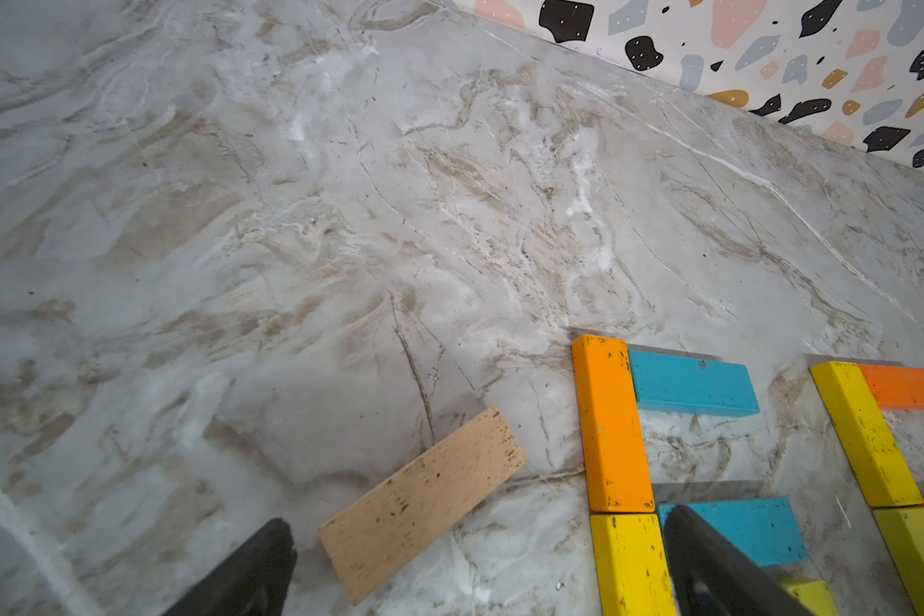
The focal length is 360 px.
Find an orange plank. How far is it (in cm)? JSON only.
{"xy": [618, 479], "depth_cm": 17.7}
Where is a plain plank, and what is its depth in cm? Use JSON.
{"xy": [381, 532], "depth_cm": 14.1}
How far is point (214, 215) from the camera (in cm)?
18.7
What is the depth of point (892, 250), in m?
0.381
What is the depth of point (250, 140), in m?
0.211
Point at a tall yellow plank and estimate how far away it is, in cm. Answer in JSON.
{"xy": [887, 483], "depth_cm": 22.7}
